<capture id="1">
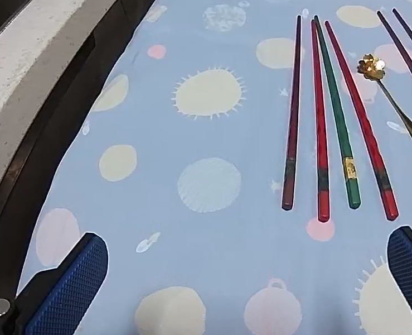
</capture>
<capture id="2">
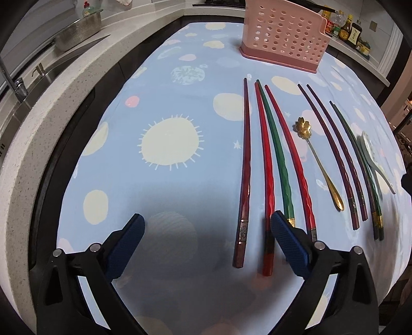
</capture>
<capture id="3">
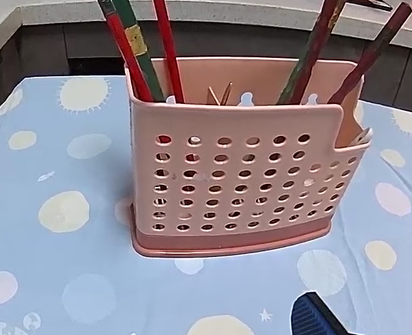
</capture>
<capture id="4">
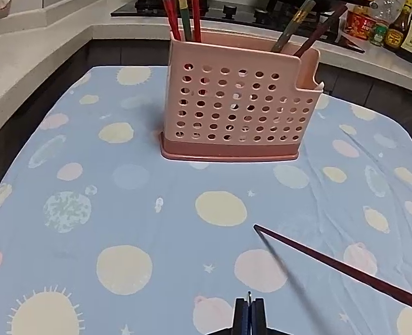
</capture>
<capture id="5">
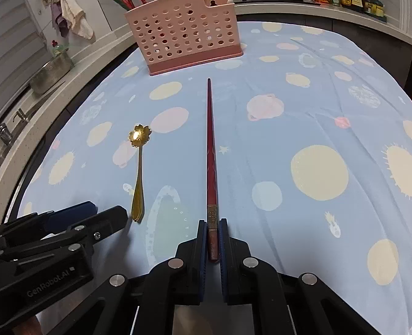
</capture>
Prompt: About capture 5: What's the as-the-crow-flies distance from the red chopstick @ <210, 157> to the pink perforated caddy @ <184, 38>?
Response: 24.5 centimeters

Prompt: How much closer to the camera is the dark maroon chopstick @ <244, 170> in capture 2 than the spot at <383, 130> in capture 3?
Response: 33.9 centimeters

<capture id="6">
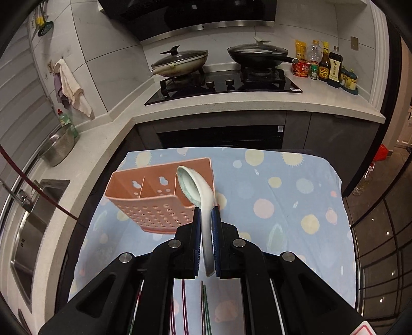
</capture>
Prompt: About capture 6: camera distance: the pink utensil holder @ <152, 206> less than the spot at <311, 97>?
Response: yes

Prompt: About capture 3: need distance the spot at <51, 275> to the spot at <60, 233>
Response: 4.2 centimeters

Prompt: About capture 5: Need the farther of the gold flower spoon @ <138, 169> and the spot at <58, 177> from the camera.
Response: the spot at <58, 177>

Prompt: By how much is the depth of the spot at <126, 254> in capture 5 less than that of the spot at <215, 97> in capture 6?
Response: 47.6 centimeters

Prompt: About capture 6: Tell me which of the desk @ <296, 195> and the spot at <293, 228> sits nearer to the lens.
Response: the spot at <293, 228>

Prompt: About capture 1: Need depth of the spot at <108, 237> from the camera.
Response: 24.4 centimeters

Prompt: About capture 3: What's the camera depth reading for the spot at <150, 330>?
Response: 26.0 centimeters

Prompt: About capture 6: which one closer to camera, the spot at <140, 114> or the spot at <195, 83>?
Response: the spot at <140, 114>

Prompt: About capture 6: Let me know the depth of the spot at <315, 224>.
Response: 27.3 centimeters

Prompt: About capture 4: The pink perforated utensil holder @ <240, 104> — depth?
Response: 34.4 centimeters

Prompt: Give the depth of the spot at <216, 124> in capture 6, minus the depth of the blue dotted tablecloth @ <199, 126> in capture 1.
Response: 36.8 centimeters

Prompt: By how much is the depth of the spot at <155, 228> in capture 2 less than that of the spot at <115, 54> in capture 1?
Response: 30.7 centimeters

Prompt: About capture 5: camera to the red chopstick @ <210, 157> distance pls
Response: 16.2 centimeters

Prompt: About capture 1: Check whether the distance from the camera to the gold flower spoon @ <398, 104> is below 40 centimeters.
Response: yes

